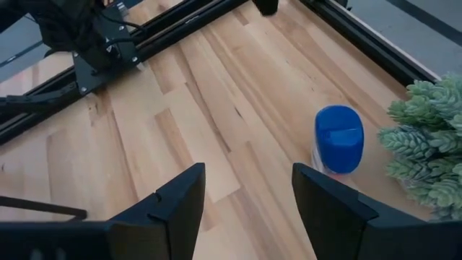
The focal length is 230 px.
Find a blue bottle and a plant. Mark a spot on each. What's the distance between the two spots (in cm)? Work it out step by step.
Blue bottle: at (338, 141), depth ≈ 20.6 cm
Plant: at (426, 137), depth ≈ 18.4 cm
Offset in the image plane ≈ 6.1 cm
Depth offset = 20.6 − 18.4 = 2.2 cm
Straight-line distance = √(offset in the image plane² + depth offset²) = √(6.1² + 2.2²) = 6.5 cm
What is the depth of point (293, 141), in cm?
31.1
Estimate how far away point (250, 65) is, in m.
0.382
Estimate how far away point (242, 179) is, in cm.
30.5
